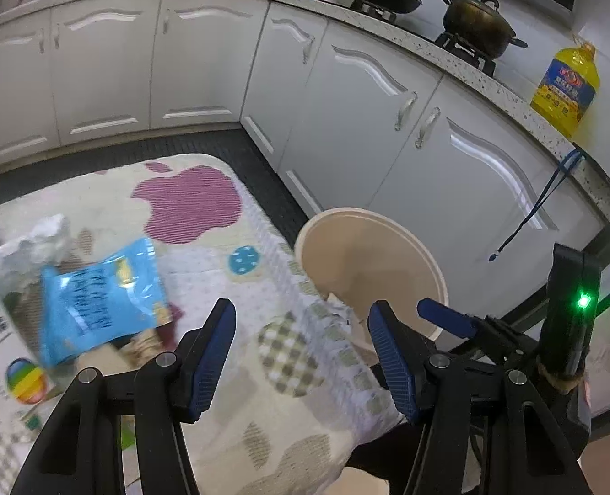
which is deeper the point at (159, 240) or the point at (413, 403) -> point at (159, 240)
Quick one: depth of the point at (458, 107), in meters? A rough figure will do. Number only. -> 0.47
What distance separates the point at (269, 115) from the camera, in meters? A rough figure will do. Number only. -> 1.08
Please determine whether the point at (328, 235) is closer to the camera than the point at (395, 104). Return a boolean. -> True
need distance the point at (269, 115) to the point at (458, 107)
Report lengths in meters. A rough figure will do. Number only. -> 0.82
